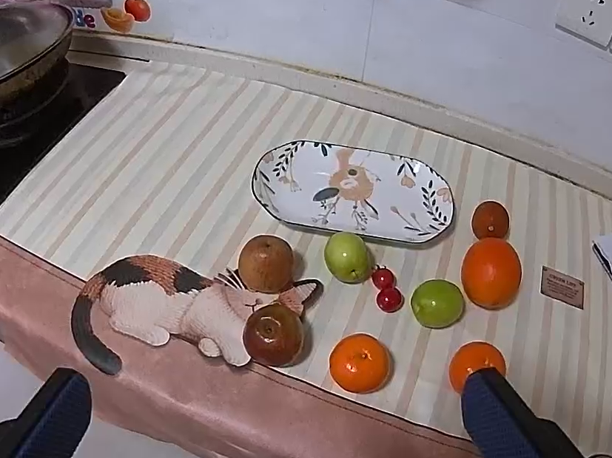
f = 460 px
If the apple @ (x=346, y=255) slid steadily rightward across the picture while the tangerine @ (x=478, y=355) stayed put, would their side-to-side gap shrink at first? yes
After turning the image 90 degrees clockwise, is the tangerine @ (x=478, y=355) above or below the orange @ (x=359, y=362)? below
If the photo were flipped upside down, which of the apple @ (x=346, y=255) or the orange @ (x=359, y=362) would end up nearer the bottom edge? the apple
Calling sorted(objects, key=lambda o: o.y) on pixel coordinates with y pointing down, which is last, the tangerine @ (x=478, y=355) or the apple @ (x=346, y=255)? the tangerine
